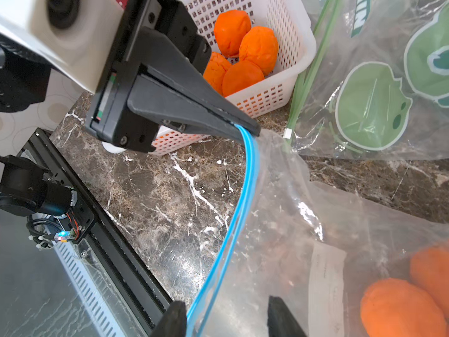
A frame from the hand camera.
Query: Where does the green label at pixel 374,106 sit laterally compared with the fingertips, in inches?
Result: 7.6 inches right
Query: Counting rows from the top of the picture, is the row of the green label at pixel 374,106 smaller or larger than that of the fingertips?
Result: smaller
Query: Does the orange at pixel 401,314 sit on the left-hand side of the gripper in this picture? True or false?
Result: false
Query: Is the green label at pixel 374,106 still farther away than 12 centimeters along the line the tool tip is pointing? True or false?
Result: true
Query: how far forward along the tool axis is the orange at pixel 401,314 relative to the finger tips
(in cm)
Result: 7.2 centimeters
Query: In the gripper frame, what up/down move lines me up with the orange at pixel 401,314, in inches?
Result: 4.2 inches down
